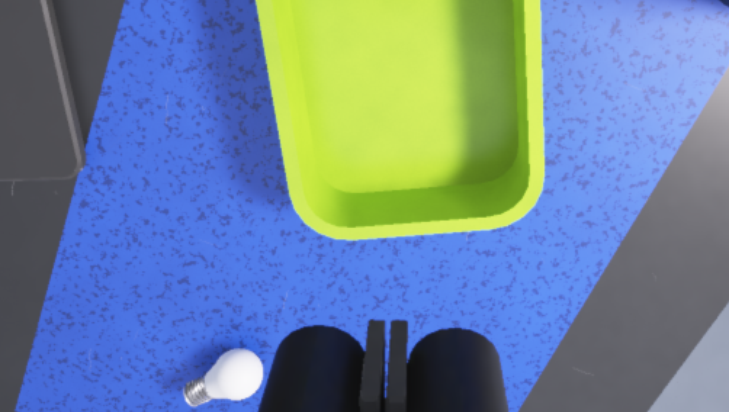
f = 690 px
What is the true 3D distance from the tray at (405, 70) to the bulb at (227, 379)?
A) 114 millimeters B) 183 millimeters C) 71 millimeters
B) 183 millimeters

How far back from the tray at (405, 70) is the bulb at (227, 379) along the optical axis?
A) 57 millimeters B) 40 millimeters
A) 57 millimeters

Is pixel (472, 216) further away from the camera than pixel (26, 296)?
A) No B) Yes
A) No

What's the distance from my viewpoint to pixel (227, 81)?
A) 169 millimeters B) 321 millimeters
B) 321 millimeters

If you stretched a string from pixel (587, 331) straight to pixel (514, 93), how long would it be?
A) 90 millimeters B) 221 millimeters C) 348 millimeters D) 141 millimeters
D) 141 millimeters

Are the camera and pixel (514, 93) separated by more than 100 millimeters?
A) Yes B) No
A) Yes

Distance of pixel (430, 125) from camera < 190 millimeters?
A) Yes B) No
B) No

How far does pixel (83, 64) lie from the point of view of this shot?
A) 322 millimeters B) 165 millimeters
A) 322 millimeters

